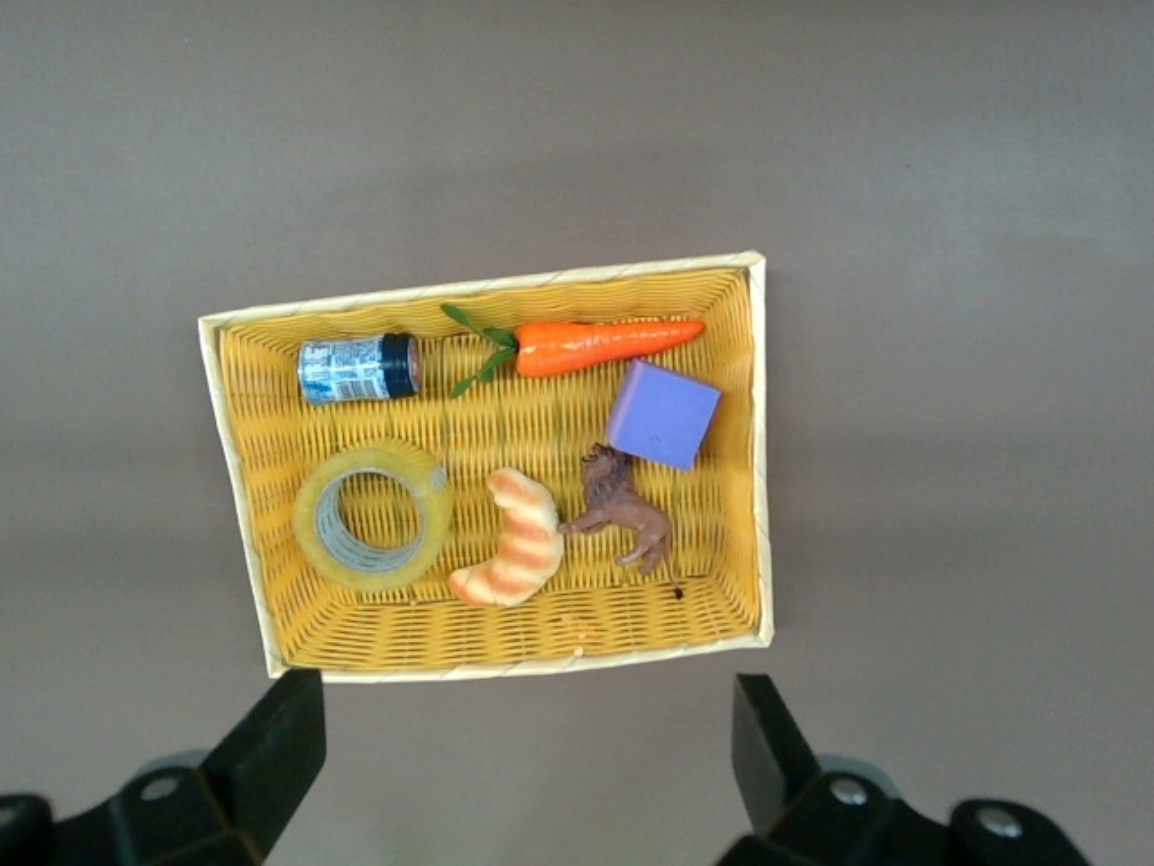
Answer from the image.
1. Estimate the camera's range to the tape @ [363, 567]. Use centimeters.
About 53.0 centimeters
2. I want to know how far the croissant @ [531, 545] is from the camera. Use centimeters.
About 53.5 centimeters
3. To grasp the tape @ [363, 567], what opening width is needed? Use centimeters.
About 11.4 centimeters
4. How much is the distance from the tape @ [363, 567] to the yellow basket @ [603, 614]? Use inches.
About 7.5 inches
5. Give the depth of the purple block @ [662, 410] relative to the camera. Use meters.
About 0.491 meters
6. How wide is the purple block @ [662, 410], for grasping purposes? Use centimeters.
About 6.5 centimeters
